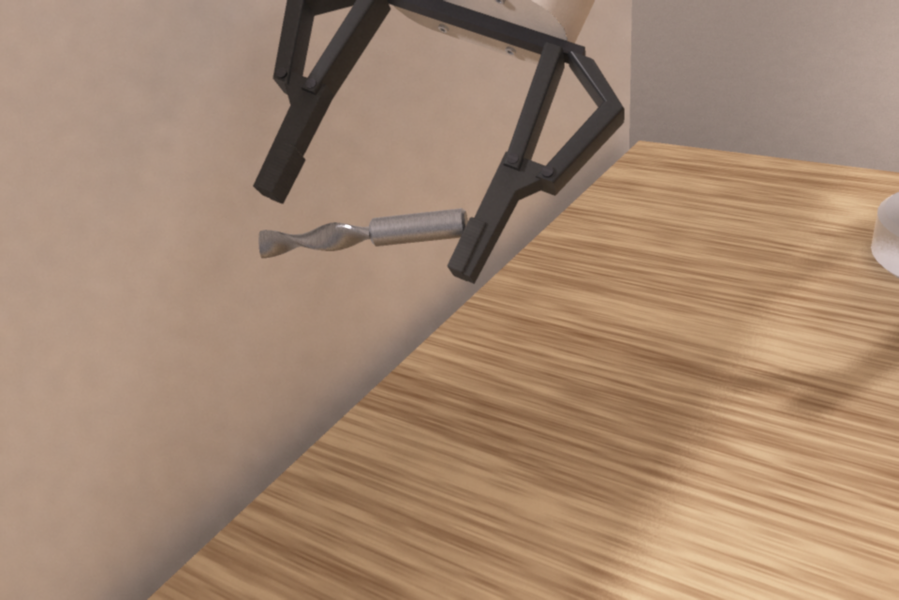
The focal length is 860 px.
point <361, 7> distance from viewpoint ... 0.373 metres
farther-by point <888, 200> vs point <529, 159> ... 0.264 metres
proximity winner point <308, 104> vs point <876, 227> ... Point <308, 104>
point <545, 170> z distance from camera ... 0.339 metres
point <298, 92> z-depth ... 0.372 metres
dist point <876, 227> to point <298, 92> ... 0.432 metres
